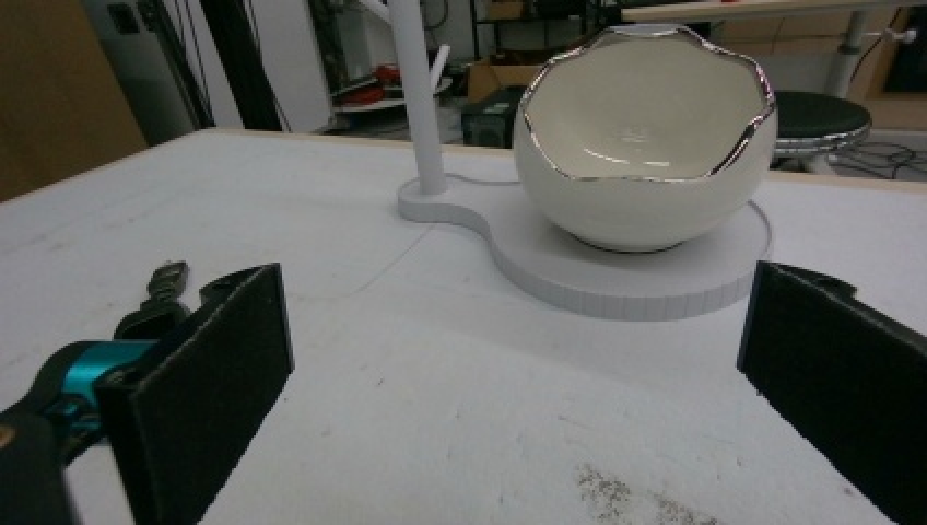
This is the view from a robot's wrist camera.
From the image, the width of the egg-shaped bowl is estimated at 133 mm.
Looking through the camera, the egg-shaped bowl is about 304 mm away.
